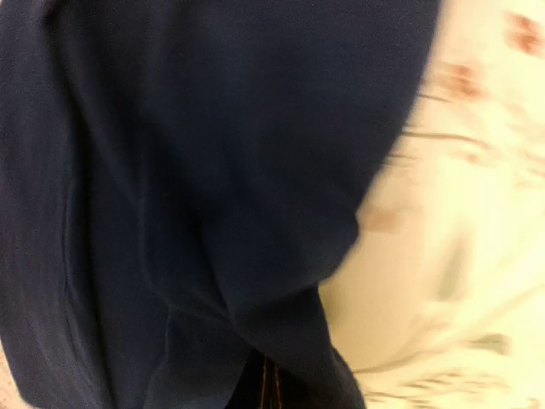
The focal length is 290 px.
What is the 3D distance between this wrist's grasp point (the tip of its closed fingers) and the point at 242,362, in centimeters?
1.4

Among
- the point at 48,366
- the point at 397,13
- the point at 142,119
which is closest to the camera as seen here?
the point at 397,13

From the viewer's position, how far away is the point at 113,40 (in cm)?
8.7

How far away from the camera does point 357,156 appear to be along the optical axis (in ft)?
0.26

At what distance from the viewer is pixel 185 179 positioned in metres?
0.09

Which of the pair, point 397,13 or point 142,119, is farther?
point 142,119

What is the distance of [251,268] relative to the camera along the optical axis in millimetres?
89

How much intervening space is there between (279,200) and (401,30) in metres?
0.06

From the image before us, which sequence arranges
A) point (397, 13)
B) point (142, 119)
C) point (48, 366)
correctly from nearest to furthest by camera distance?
point (397, 13)
point (142, 119)
point (48, 366)

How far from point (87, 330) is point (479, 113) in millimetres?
183

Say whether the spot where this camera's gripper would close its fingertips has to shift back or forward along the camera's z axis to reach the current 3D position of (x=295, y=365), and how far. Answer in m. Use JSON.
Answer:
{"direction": "back", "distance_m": 0.019}

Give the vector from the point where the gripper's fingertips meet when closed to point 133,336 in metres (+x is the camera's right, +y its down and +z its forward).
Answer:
(-0.060, 0.008, 0.015)

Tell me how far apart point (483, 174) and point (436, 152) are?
0.02m

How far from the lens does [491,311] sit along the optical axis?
0.08m

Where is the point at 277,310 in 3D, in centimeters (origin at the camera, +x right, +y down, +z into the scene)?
(0.2, 3.6, 9.0)

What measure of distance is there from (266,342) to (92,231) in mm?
81

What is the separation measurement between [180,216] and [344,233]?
0.174ft

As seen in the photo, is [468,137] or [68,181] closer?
[468,137]

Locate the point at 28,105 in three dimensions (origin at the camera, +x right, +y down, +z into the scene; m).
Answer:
(-0.115, -0.045, 0.100)

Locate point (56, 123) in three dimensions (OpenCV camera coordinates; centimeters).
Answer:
(-9.1, -3.3, 9.8)

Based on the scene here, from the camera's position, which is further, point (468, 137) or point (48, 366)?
point (48, 366)

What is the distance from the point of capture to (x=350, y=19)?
0.233 feet

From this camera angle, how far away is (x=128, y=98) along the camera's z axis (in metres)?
0.09

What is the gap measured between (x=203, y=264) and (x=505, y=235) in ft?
0.34

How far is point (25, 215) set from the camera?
0.11 meters

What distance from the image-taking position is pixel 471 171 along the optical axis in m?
0.07

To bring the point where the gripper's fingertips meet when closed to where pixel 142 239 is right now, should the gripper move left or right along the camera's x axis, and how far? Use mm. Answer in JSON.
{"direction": "left", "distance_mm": 46}
